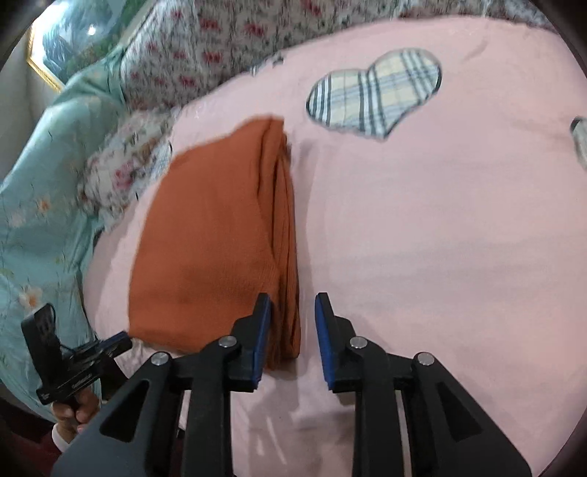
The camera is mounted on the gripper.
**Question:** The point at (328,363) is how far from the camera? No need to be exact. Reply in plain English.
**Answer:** Maybe 3 inches.

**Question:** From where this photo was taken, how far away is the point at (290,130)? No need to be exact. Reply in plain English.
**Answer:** The depth is 11 inches.

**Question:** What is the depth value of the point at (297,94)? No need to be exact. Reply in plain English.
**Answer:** Estimated at 12 inches.

